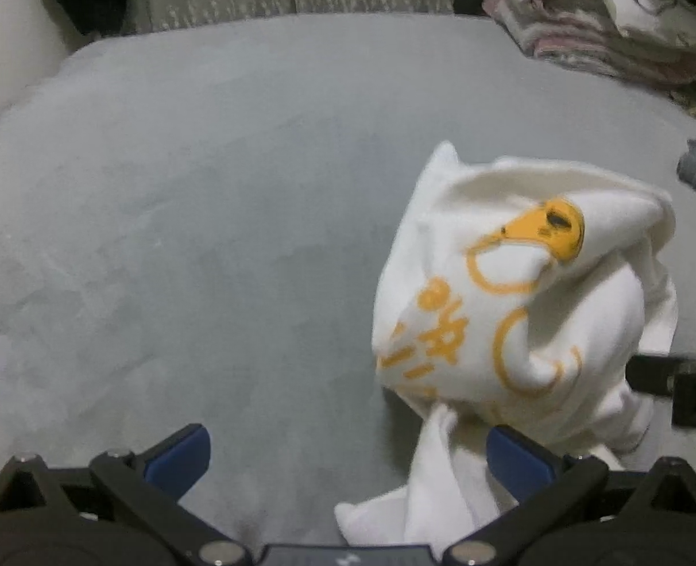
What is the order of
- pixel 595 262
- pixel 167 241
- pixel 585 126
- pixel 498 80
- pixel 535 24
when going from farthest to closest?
pixel 535 24 > pixel 498 80 > pixel 585 126 > pixel 167 241 > pixel 595 262

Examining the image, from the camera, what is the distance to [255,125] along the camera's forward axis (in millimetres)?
499

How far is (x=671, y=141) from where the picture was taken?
524 millimetres

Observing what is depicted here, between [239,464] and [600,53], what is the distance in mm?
1054

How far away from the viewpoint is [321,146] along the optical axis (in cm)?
44.5

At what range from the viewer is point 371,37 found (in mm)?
907

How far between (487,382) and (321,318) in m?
0.14

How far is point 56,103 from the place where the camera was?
0.75 m

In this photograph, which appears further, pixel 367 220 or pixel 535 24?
pixel 535 24

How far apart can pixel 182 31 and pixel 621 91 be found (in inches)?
51.31

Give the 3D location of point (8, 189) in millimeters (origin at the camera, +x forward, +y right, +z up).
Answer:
(455, -466, 145)

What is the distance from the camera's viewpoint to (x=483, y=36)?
98.0cm

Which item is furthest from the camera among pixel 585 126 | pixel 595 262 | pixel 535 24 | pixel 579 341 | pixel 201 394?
pixel 535 24

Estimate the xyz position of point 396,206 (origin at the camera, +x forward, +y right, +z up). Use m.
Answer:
(0.359, 0.040, 0.065)

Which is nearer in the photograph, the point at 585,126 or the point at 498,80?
the point at 585,126

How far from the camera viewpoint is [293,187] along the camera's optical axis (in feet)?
1.26

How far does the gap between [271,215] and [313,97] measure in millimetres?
300

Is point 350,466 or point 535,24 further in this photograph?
point 535,24

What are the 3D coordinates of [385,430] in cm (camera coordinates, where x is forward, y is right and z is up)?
(21.1, 1.9, -7.4)

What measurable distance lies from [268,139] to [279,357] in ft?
0.99

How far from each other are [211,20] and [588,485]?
253.1 centimetres

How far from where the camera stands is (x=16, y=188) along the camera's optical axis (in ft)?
1.49

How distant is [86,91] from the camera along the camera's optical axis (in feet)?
2.52
